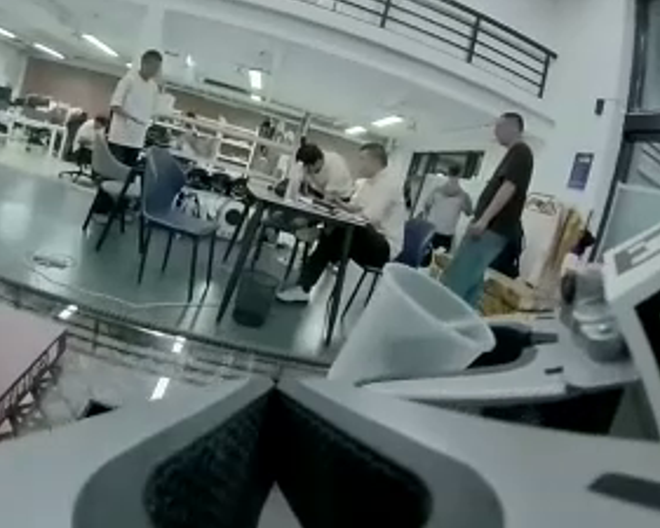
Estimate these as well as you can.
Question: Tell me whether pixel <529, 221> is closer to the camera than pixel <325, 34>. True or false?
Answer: false

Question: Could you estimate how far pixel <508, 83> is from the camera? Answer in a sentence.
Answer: Pixel <508, 83> appears at a camera distance of 4.01 m.

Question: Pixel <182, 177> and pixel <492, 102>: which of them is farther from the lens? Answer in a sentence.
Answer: Of pixel <182, 177> and pixel <492, 102>, the camera is farther from pixel <492, 102>.

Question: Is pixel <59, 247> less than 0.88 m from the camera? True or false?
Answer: false

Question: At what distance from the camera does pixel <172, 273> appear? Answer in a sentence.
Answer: Seen from the camera, pixel <172, 273> lies at a depth of 2.26 m.

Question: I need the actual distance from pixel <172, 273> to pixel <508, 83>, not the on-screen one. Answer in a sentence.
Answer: The actual distance between pixel <172, 273> and pixel <508, 83> is close to 4.44 m.

